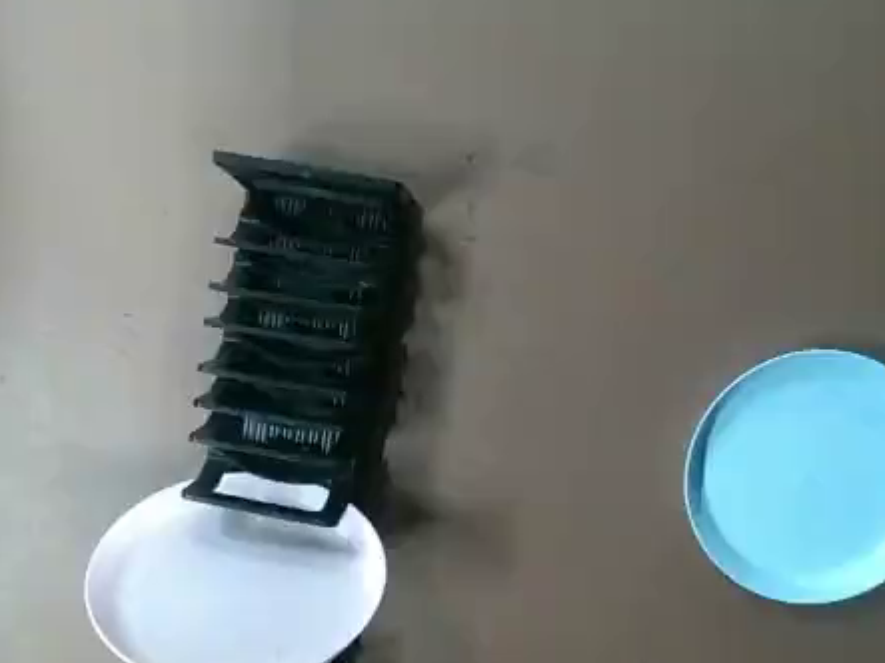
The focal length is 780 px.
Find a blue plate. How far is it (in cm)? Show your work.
Position in the image: (816, 458)
Edges: (816, 350), (816, 602)
Span in pixels = 602 - 350 = 252 px
Physical span ~ 18.3 cm
Depth = focal length * physical span / span in pixels = 780 * 18.3 / 252 = 56.6 cm
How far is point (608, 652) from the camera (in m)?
0.586
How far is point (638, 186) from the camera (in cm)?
54.1
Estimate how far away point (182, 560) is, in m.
0.516
